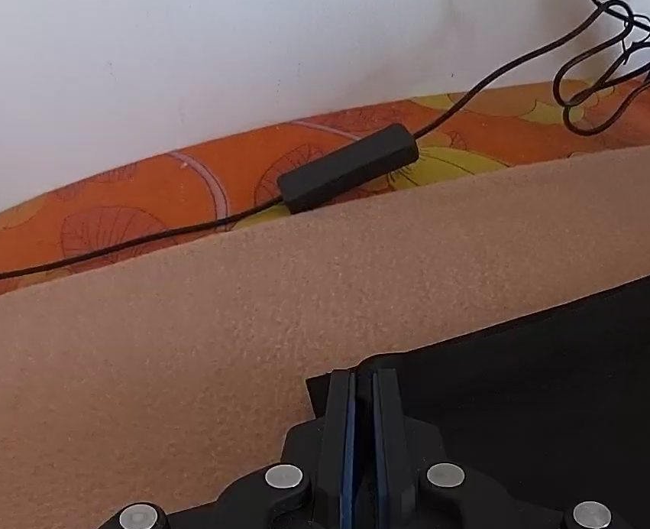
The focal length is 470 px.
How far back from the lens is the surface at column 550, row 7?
Maybe 25.5 centimetres.
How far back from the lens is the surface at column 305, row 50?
Maybe 26.2 centimetres.
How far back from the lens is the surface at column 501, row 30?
Maybe 26.6 centimetres.
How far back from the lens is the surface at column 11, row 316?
Maybe 20.4 centimetres.
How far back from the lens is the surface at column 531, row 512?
Maybe 6.5 centimetres.
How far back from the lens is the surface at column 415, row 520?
Maybe 6.5 centimetres.
